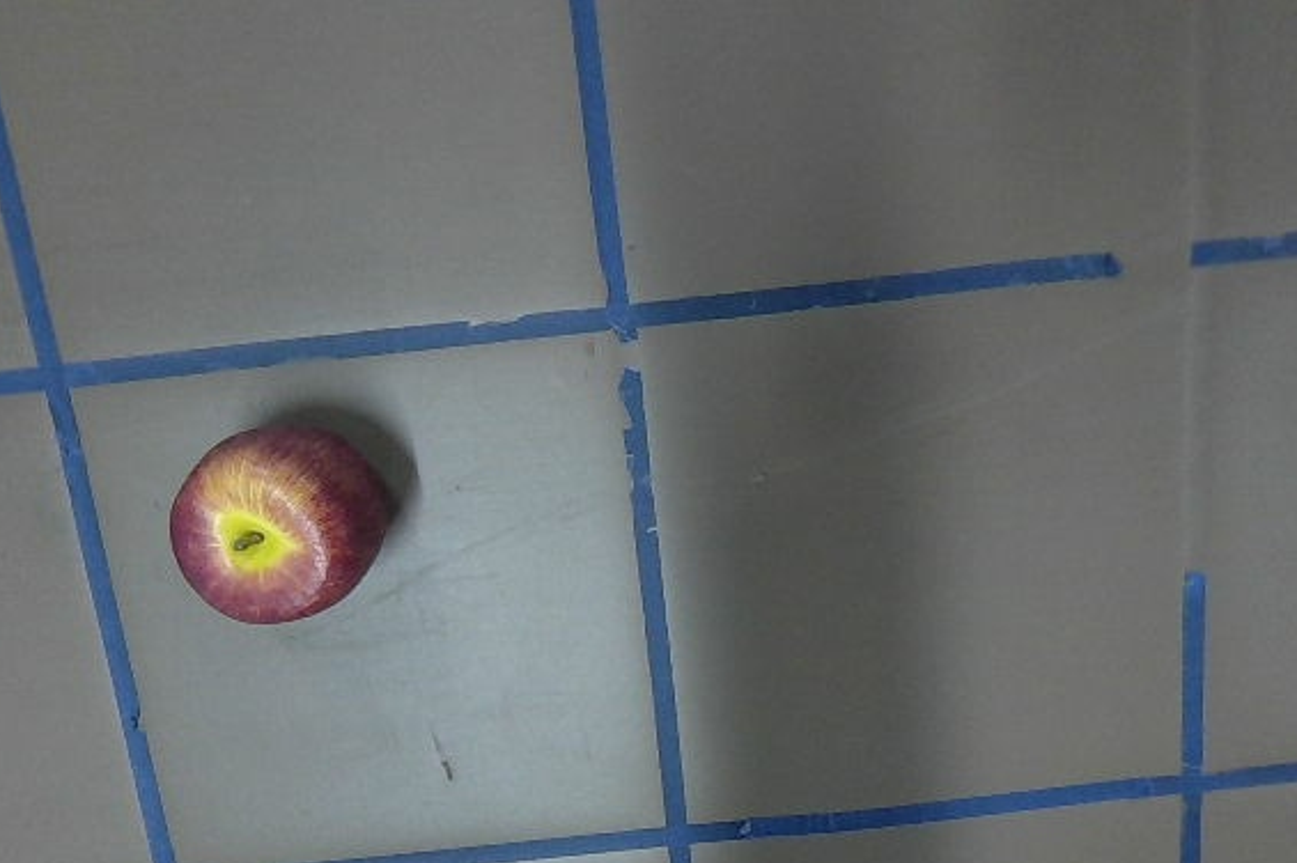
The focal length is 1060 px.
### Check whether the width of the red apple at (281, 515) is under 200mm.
yes

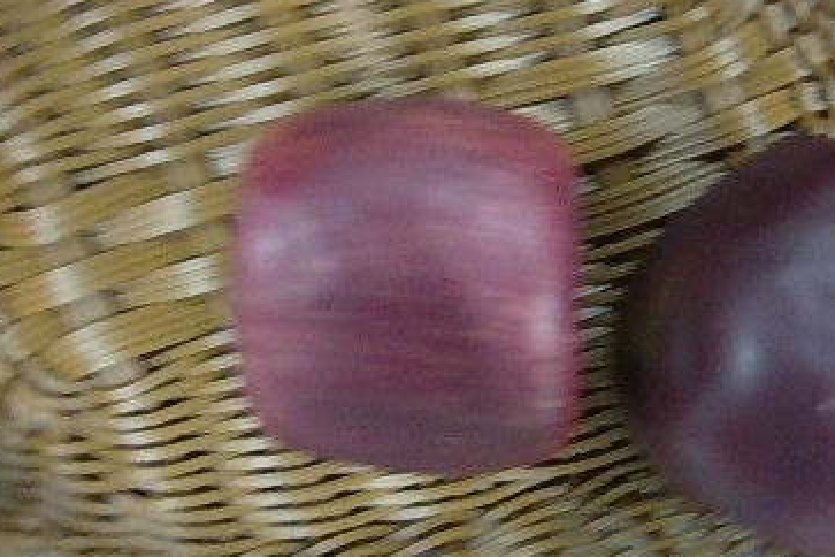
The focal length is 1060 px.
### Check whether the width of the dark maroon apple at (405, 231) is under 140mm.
yes

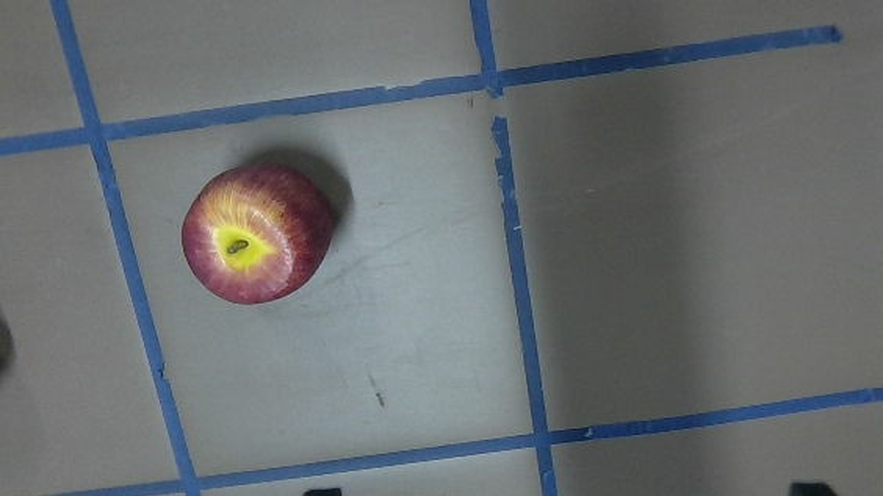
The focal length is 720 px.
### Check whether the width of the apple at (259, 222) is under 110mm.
yes

